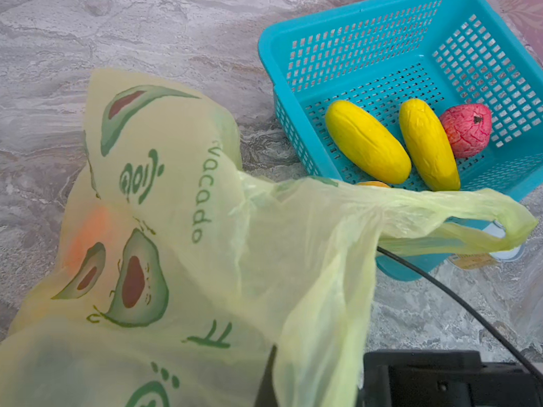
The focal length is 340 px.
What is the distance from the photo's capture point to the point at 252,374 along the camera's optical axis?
126 millimetres

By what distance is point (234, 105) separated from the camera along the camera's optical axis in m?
0.42

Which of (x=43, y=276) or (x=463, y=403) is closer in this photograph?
(x=463, y=403)

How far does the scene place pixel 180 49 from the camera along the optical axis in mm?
423

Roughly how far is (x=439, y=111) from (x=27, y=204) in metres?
0.52

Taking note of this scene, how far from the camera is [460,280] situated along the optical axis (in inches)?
16.52

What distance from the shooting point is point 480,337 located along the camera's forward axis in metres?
0.40

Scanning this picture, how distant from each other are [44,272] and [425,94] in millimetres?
507

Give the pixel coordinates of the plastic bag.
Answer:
(178,285)

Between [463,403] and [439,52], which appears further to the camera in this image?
[439,52]

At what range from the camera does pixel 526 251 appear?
1.491 feet

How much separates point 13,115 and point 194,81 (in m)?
0.18

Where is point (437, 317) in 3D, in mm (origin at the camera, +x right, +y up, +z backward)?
(190, -119, -399)

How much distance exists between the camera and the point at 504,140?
466mm

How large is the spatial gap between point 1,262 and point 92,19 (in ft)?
0.88

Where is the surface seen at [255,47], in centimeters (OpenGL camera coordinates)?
(-2.1, 19.8, -44.9)

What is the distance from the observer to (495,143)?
477mm

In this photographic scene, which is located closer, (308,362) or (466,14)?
(308,362)
